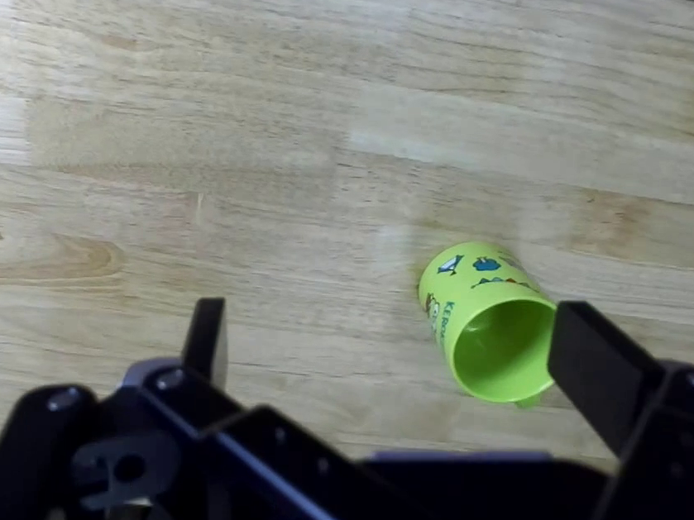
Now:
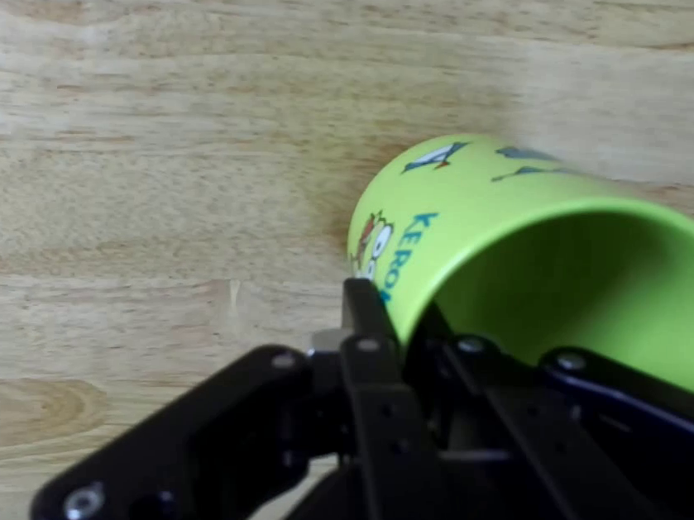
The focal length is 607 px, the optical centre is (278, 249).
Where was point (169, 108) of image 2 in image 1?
[173, 96]
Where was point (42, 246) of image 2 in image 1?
[101, 162]
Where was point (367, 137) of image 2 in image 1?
[274, 121]
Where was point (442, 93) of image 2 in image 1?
[313, 102]
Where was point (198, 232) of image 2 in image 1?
[183, 163]
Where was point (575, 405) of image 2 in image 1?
on the gripper
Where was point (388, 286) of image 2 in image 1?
moved
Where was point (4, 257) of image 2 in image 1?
[80, 165]
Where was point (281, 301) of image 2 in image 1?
[225, 208]
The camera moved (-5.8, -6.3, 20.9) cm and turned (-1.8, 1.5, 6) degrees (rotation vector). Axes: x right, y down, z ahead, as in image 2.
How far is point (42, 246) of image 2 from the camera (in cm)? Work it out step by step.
In image 1: (101, 162)
Lens distortion: small
Corrected for the turn = (101, 162) rotated by (1.8, -1.5, -6) degrees = (74, 162)
Shift in y = 162 - 246 = -84 px
Pixels from centre = 162 - 249 = -87 px
Depth = (focal length * move down - pixels from centre * move ahead) / shift = (607 * (-6.3) - (-87) * 20.9) / (-84) = (-3824.1 - (-1818.3)) / (-84) = -2005.8 / (-84) = 23.9 cm
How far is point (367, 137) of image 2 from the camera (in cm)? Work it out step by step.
In image 1: (274, 121)
Lens distortion: small
Corrected for the turn = (274, 121) rotated by (1.8, -1.5, -6) degrees = (244, 103)
Shift in x = 244 - 367 = -123 px
Pixels from centre = 244 - 278 = -34 px
Depth = (focal length * move right - pixels from centre * move ahead) / shift = (607 * (-5.8) - (-34) * 20.9) / (-123) = (-3520.6 - (-710.6)) / (-123) = -2810 / (-123) = 22.8 cm
